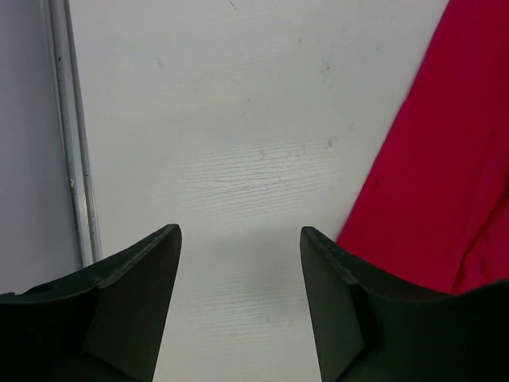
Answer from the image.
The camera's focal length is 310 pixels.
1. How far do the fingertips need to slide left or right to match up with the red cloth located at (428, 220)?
right: 7.6 in
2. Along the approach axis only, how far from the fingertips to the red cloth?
4.2 in
